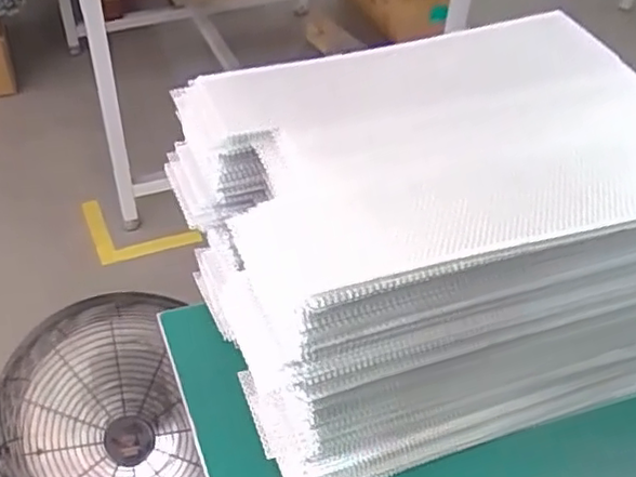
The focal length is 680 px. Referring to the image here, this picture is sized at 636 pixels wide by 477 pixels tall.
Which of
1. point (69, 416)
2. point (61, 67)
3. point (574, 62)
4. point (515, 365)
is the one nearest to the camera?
point (515, 365)

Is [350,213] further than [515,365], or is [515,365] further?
[515,365]

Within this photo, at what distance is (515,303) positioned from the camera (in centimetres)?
47.5

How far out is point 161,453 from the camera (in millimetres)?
1059

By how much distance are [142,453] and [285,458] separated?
0.62 meters

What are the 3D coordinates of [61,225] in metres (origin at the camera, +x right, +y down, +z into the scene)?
(-0.777, -0.038, 2.004)

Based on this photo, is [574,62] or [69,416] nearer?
[574,62]

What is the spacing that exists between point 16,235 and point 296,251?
5.883ft

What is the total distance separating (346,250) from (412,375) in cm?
10.0

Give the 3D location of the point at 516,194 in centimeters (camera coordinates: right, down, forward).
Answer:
(13.4, -2.8, 48.9)

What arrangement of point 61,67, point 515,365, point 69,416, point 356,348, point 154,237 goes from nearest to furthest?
point 356,348
point 515,365
point 69,416
point 154,237
point 61,67

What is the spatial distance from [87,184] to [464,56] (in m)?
1.70

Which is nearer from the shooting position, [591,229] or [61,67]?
[591,229]

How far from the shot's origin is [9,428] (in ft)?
3.29

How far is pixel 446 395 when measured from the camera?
510mm

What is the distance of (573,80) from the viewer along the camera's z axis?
1.862 ft

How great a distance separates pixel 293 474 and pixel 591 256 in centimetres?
26.4

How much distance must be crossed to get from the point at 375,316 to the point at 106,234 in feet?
5.09

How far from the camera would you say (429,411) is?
0.52 meters

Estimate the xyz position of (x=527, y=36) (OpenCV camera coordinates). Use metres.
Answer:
(0.172, -0.165, 0.616)

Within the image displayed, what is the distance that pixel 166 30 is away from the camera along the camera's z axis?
2.67 metres

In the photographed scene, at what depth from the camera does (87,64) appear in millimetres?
2689

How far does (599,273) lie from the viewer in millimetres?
490
